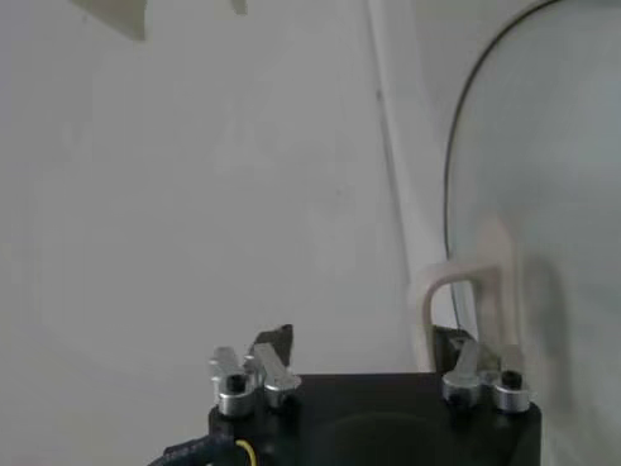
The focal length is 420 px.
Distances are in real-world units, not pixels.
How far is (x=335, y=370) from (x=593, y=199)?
447mm

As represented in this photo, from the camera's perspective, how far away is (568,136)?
0.516 ft

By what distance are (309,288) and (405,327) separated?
0.137 meters

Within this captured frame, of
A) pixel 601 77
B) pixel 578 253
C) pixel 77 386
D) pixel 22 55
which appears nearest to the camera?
pixel 601 77

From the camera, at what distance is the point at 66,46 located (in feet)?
1.586

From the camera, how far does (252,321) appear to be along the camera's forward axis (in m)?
0.534

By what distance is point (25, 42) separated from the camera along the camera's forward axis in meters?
0.483

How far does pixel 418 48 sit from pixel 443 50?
0.060 m

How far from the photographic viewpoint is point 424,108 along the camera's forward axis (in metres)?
0.340

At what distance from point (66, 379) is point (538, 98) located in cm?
60.3

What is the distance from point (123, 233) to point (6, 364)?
22.5cm

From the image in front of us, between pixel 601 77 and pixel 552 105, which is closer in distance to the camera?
pixel 601 77

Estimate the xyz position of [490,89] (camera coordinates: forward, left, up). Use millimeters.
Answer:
(216, -96, 77)

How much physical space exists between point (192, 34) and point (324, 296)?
0.345m

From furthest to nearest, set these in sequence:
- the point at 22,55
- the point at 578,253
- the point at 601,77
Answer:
the point at 22,55, the point at 578,253, the point at 601,77

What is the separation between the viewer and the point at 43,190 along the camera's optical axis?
1.669ft

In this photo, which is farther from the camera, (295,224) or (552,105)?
(295,224)

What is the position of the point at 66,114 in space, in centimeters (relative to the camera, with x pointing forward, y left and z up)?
(49.5, 27.9, 13.5)

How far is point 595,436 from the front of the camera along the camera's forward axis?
0.560ft

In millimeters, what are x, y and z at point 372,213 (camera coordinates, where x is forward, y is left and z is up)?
(515, -78, 24)

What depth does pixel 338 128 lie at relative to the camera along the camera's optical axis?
0.500 meters

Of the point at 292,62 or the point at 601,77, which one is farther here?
the point at 292,62

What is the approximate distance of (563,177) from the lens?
0.165 m
